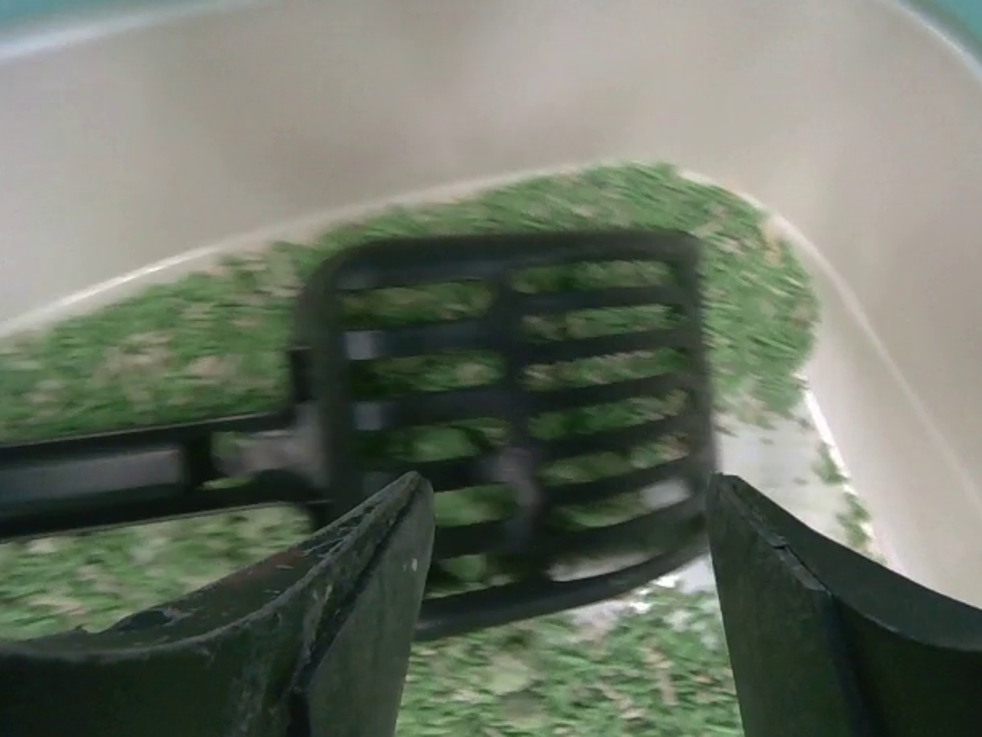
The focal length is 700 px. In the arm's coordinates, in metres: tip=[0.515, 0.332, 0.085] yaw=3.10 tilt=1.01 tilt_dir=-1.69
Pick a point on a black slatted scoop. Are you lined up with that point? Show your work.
Black slatted scoop: pixel (507, 403)
Going straight down, the gripper lands at: (561, 486)
Offset right in the picture: about -0.014 m
Offset up in the picture: about 0.020 m
Picture right, in the arm's axes = (cos(yaw), sin(yaw)) = (cos(3.10), sin(3.10)) = (-0.999, 0.042)
Picture up, in the arm's axes = (-sin(yaw), cos(yaw)) = (-0.042, -0.999)
Move = offset right * picture right + offset up * picture up = -0.014 * (-0.999, 0.042) + 0.020 * (-0.042, -0.999) = (0.013, -0.021) m
Target = tip + move = (0.515, 0.332) + (0.013, -0.021) = (0.528, 0.311) m
Distance to move = sqrt(0.013^2 + (-0.021)^2) = 0.025 m
Lined up (within 0.02 m)? 0.025 >= 0.02, so no
